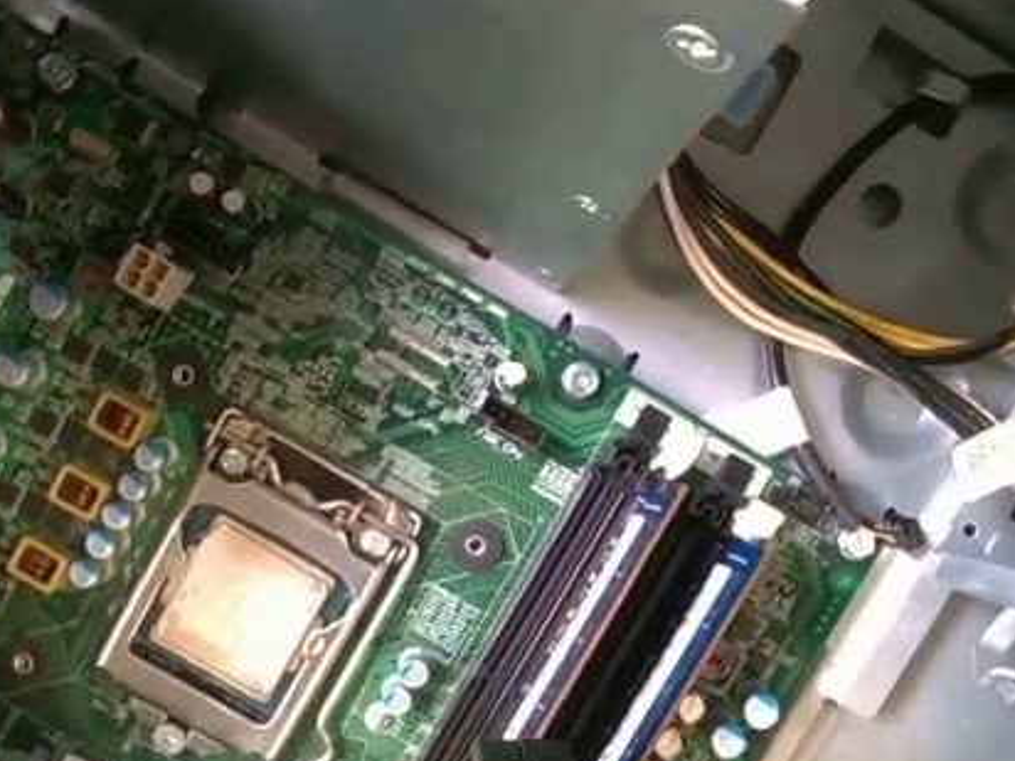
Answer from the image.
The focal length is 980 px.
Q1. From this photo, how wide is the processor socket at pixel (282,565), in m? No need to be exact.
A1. Around 0.05 meters, I'd say.

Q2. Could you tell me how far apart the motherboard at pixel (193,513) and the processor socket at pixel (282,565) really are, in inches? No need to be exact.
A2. My estimate is 1 inch.

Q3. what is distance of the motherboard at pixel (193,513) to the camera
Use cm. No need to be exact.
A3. 21 centimeters or so.

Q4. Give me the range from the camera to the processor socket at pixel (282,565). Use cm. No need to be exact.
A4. Roughly 21 centimeters.

